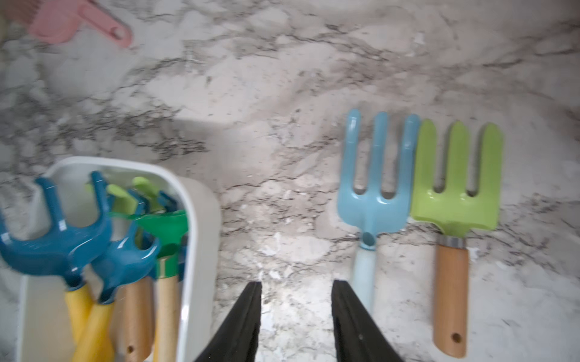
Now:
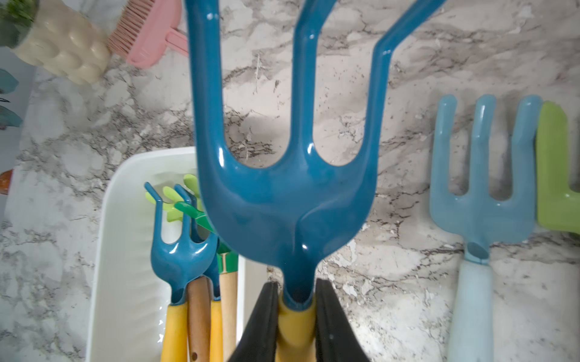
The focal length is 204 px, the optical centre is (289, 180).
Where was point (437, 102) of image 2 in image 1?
[349, 113]
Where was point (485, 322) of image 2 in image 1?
[369, 293]
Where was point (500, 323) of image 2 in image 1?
[382, 291]
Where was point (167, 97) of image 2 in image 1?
[87, 83]
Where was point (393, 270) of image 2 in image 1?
[309, 256]
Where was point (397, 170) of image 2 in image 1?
[316, 172]
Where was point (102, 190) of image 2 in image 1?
[14, 186]
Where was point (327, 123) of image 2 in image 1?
[257, 125]
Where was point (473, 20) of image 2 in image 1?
[381, 39]
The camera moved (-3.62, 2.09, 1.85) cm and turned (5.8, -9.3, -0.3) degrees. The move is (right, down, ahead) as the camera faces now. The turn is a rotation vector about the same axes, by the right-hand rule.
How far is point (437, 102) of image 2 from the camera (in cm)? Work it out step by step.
In image 1: (349, 113)
Lens distortion: small
With the camera's turn undone = (349, 113) rotated by (-5.8, 9.3, 0.3) degrees = (385, 132)
Shift in x = 385 - 437 = -52 px
Pixels from centre = 385 - 289 = 96 px
Depth = (focal length · move right - pixels from centre · move ahead) / shift = (204 · (-3.62) - 96 · 1.85) / (-52) = (-738.48 - 177.6) / (-52) = -916.08 / (-52) = 17.6 cm
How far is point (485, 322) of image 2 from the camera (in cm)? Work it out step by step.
In image 1: (369, 293)
Lens distortion: small, but non-square pixels can throw off triangulation
Estimated depth ≈ 13.9 cm
